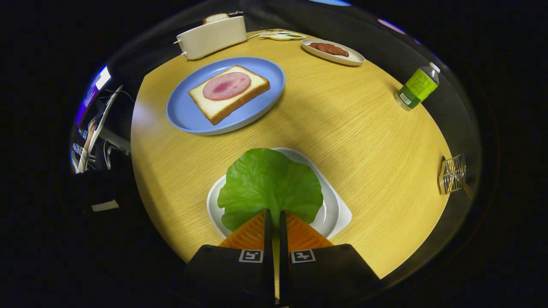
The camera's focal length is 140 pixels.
the spot at 262,71 observed depth ... 214 millimeters
true distance the spot at 366,78 to the spot at 181,136 ... 444 millimeters
farther one between the spot at 181,136 and the spot at 210,234 ... the spot at 181,136
the spot at 335,136 depth (from camera) ... 192 millimeters
the spot at 236,135 camera depth ... 189 millimeters
depth at the spot at 366,78 ... 252 millimeters
